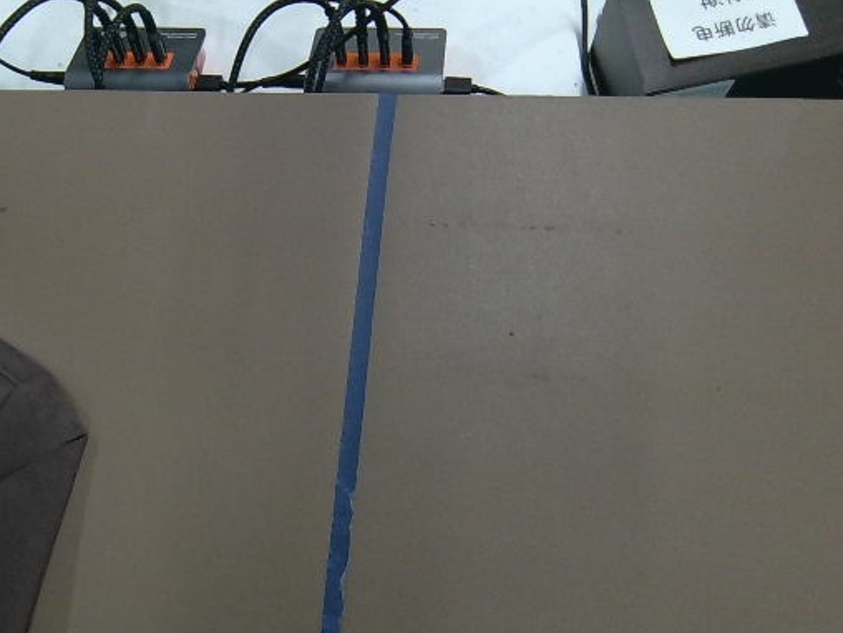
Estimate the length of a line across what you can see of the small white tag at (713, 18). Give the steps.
Physical span: about 7.8 cm
Endpoints: (661, 30), (794, 0)
Span in the image = sqrt((794 - 661)^2 + (30 - 0)^2) = 136 px
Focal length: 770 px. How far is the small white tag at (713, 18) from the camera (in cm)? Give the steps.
Depth = focal length * physical span / span in the image = 770 * 7.8 / 136 = 44.2 cm
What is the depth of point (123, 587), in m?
0.382
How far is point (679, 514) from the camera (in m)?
0.357
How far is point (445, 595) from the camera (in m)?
0.361
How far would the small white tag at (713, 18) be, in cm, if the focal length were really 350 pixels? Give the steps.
Depth = focal length * physical span / span in the image = 350 * 7.8 / 136 = 20.1 cm
